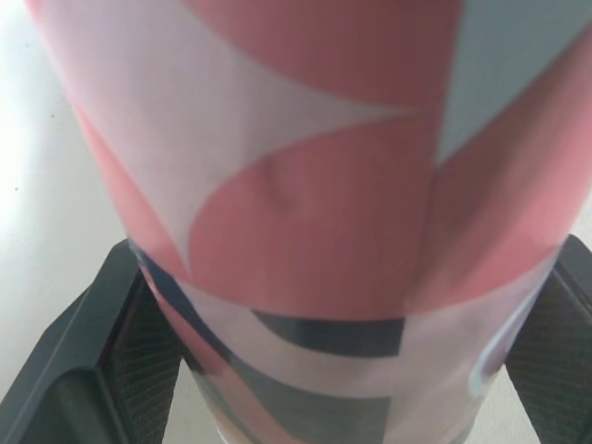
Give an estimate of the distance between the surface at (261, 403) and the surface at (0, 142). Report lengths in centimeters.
13.6
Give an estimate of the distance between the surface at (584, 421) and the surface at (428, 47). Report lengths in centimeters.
5.6
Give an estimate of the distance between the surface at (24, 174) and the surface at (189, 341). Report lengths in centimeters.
11.0
